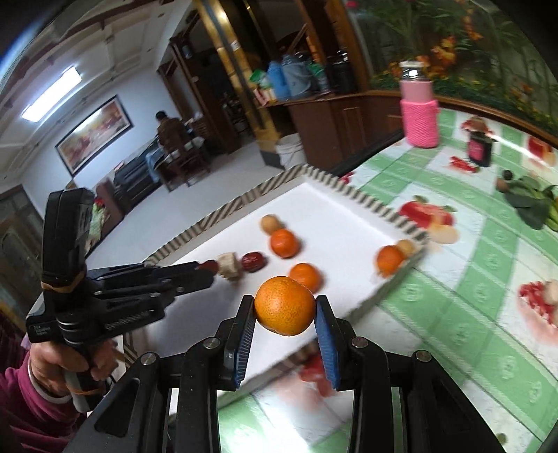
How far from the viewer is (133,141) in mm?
3465

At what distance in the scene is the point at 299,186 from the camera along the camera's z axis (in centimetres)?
33.7

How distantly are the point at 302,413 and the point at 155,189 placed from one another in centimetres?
456.2

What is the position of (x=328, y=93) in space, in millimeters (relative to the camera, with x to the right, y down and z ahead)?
(330, -1067, 1182)

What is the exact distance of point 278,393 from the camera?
154 millimetres

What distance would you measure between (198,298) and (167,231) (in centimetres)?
225.4

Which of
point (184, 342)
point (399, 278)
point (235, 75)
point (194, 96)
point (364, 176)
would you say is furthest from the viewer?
point (194, 96)

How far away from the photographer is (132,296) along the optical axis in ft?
0.407

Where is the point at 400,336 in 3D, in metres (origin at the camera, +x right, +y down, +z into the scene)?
(0.104, 0.076, 0.153)

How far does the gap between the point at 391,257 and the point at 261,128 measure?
223.6 cm

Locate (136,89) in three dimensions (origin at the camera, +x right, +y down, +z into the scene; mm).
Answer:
(-3136, -3464, 2908)

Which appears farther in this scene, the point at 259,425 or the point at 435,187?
the point at 435,187

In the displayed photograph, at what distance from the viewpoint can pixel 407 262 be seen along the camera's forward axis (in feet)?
0.534

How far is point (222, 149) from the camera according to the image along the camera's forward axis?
3.441 meters

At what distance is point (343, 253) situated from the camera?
0.751 feet

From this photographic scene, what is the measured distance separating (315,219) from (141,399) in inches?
10.43

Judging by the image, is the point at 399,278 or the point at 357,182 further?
the point at 357,182

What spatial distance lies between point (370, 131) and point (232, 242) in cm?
139.9

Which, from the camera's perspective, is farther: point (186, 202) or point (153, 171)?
point (153, 171)

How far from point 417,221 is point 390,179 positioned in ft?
0.351

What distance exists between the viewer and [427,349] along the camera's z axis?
0.442 ft

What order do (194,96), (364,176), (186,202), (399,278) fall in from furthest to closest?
(194,96), (186,202), (364,176), (399,278)

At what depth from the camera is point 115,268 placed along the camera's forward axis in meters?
0.171
